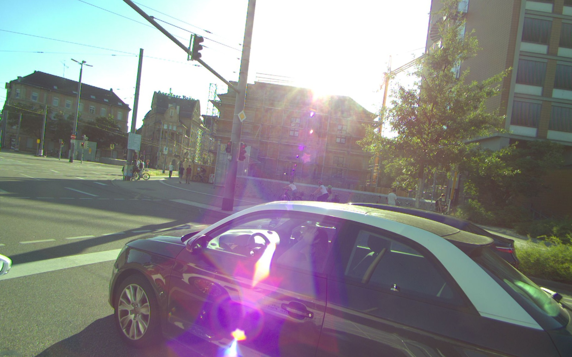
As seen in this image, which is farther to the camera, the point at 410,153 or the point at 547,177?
the point at 547,177

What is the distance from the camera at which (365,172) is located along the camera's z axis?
3809 cm

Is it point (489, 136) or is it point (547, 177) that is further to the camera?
point (547, 177)

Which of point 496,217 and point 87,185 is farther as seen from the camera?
point 496,217

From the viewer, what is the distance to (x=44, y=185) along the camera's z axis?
46.9ft

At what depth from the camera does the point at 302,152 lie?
37.3 meters

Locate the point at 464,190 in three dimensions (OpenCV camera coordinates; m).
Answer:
(19.06, 0.39, 31.59)

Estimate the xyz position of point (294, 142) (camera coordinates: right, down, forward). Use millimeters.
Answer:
(880, -5353, 37388)

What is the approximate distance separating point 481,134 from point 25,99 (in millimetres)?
92797

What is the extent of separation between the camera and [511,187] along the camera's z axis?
73.0ft

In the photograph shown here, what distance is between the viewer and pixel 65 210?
28.1 ft

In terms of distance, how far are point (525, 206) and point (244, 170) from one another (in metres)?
26.3

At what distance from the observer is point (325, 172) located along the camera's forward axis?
38205mm

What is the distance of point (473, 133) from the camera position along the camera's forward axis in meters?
9.07

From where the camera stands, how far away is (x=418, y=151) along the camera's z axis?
9.14 m

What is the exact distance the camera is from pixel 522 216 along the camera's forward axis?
21775 mm

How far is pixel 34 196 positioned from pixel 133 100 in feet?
51.8

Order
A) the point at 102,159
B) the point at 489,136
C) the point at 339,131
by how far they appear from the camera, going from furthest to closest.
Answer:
the point at 102,159, the point at 339,131, the point at 489,136

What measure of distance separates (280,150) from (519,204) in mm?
25362

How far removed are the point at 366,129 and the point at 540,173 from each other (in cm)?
1972

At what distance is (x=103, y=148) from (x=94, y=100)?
14389mm

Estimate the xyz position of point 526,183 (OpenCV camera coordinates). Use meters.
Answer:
(17.47, -0.20, 21.43)

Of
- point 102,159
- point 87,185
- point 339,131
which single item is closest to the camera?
point 87,185
